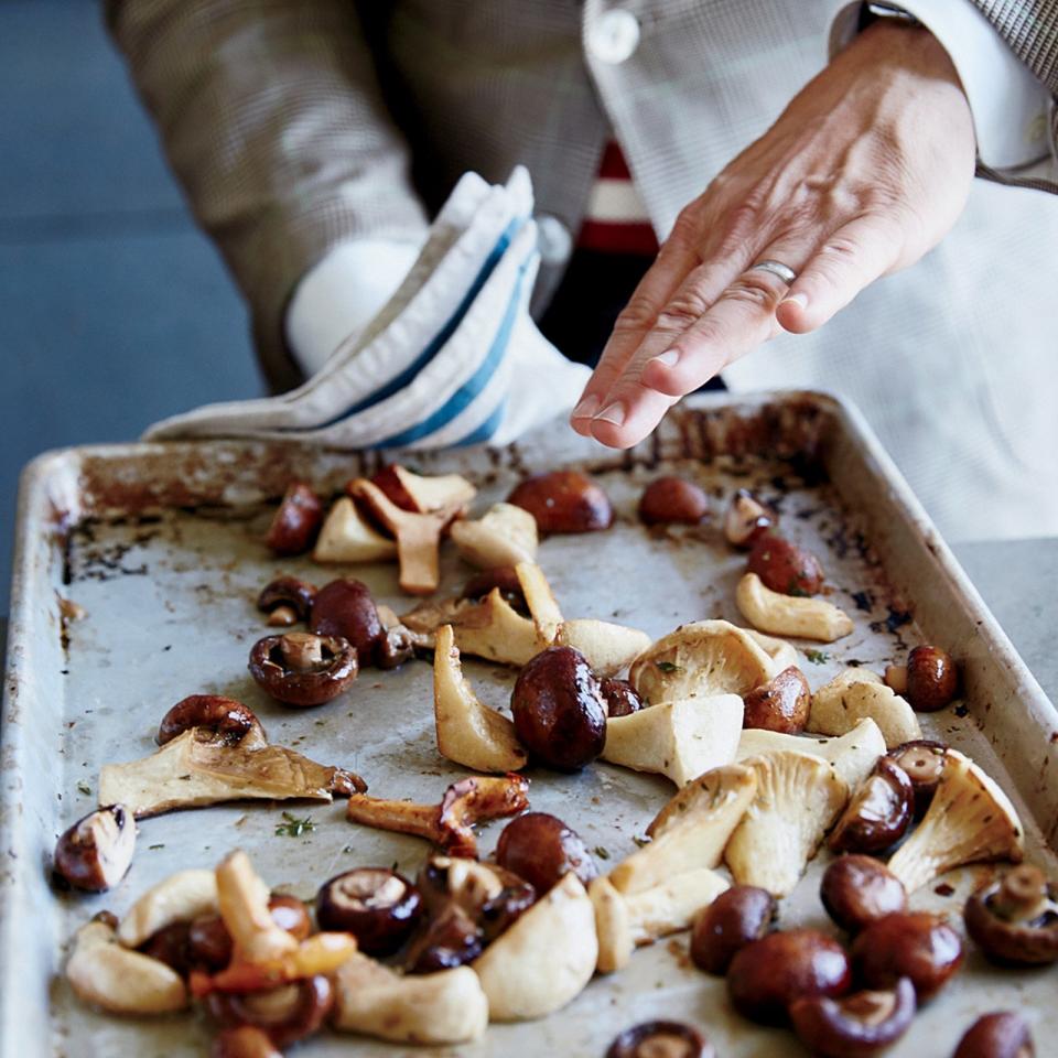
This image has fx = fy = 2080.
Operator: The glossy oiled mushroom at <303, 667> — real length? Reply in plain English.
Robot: That's around 4.3 centimeters.
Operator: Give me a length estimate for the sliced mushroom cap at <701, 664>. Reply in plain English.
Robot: Somewhere around 5.7 centimeters.
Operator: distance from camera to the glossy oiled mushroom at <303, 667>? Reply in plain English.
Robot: That's 83.1 centimeters.
